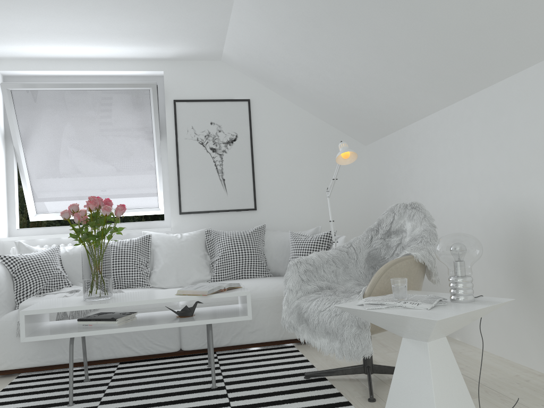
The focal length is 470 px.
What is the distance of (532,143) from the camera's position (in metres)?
2.50

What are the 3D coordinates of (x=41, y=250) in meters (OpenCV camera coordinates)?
(-1.77, 0.36, 3.61)

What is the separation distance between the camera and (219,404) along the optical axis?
92.1 inches

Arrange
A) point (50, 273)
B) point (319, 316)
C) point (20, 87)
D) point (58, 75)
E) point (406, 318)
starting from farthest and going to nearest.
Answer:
1. point (58, 75)
2. point (20, 87)
3. point (50, 273)
4. point (319, 316)
5. point (406, 318)

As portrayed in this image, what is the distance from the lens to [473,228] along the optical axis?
3050 millimetres

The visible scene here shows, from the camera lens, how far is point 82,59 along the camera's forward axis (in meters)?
4.27

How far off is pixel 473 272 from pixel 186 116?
2803 mm

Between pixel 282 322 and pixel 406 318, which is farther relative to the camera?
pixel 282 322

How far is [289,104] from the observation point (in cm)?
461

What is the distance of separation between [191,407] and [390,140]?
282 cm

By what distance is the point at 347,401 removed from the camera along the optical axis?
2279 millimetres

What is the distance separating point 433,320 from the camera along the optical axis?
159cm

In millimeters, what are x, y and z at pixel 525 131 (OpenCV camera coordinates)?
(1370, -392, 2544)

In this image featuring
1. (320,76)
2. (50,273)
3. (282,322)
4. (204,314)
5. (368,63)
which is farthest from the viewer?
(320,76)

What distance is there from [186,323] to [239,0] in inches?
87.3

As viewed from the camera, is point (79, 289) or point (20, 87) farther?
point (20, 87)

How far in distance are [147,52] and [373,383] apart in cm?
329

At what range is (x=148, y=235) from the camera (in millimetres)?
3962

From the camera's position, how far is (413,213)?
2763 millimetres

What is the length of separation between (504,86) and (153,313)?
2486mm

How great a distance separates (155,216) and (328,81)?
218 inches

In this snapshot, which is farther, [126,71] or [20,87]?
[126,71]

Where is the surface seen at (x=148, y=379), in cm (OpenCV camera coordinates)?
(-74, 105, 283)
